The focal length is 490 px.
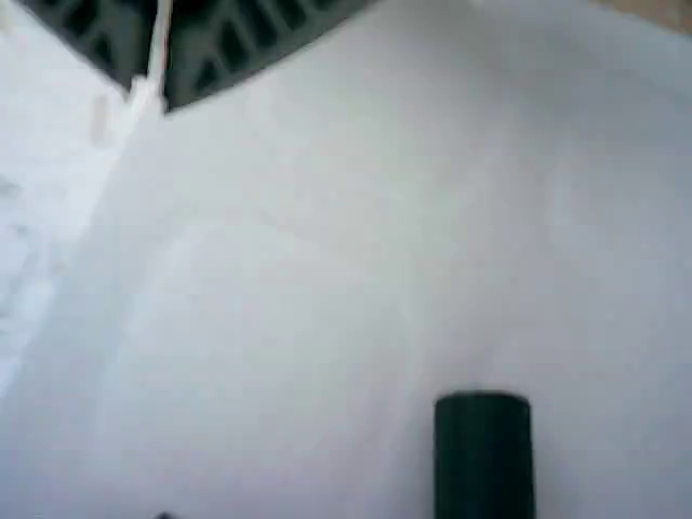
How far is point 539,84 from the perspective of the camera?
7.80 inches

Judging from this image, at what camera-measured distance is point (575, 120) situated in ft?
0.66

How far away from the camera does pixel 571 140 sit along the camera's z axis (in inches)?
8.05

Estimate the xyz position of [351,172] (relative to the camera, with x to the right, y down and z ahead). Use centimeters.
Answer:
(0.5, -3.4, 20.9)

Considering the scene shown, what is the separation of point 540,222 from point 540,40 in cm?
7.4

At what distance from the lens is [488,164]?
208 mm

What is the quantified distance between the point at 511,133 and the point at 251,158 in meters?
0.11

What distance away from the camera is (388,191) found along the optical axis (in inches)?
8.33

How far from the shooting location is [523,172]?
20.8cm

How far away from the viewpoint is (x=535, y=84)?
0.650 feet

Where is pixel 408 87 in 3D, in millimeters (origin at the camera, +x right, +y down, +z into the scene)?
(28, -67, 199)

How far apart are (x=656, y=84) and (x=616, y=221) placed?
0.06m

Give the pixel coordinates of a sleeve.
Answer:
(483,455)

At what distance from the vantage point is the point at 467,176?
20.9 cm

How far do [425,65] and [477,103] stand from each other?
0.086ft
